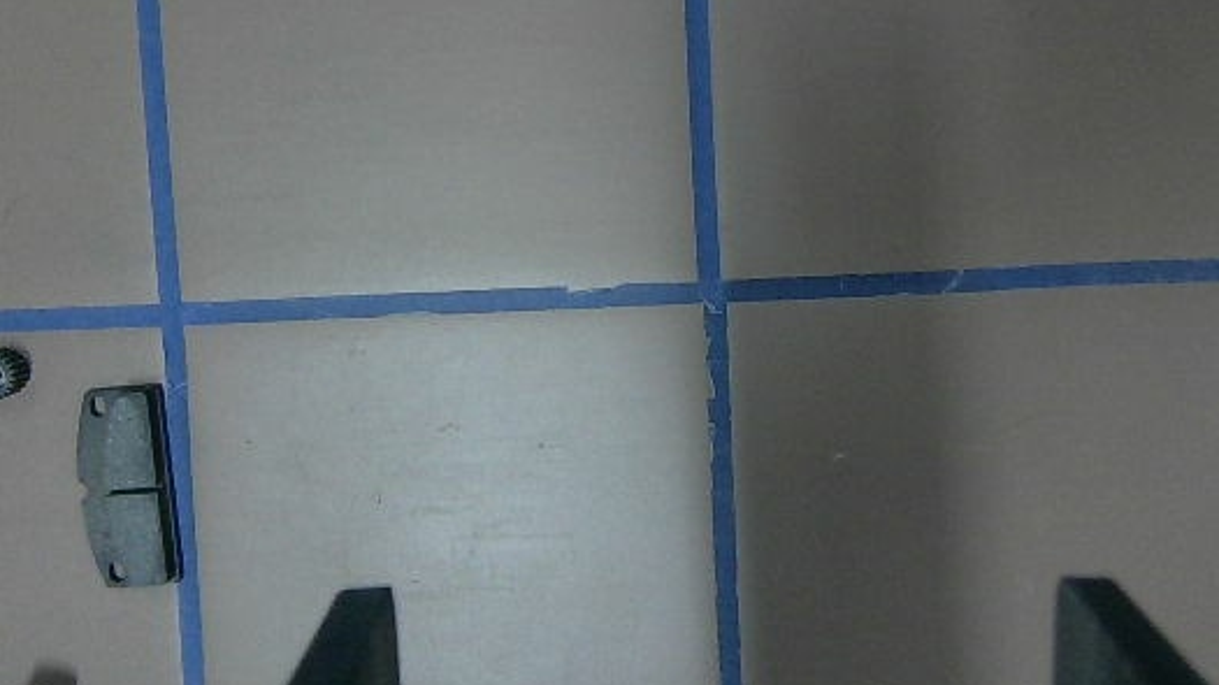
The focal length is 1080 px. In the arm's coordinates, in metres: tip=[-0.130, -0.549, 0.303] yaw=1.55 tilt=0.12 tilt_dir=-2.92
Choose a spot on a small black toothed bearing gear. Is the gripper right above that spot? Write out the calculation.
Small black toothed bearing gear: pixel (3, 372)
Where the gripper would land: (691, 353)
Offset right in the picture ≈ -0.304 m
Offset up in the picture ≈ -0.003 m
Picture right, in the arm's axes = (cos(yaw), sin(yaw)) = (cos(1.55), sin(1.55)) = (0.021, 1.000)
Picture up, in the arm's axes = (-sin(yaw), cos(yaw)) = (-1.000, 0.021)
Move = offset right * picture right + offset up * picture up = -0.304 * (0.021, 1.000) + (-0.003) * (-1.000, 0.021) = (-0.003, -0.304) m
Goal = tip + move = (-0.130, -0.549) + (-0.003, -0.304) = (-0.133, -0.853) m
Length of the move = sqrt((-0.003)^2 + (-0.304)^2) = 0.304 m
Lined up (within 0.02 m)? 0.304 >= 0.02, so no
